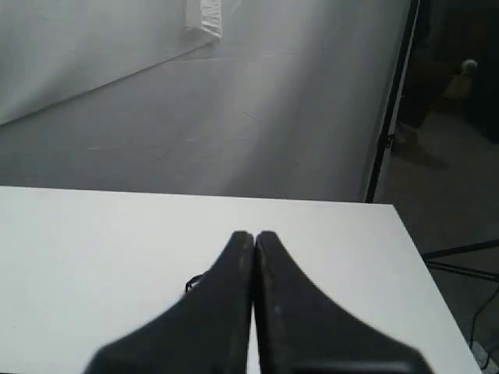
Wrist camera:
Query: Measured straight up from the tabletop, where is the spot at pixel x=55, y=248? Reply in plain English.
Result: It's 0.0 inches up.
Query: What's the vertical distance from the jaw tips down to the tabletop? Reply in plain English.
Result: The tips are 12.8 inches up.
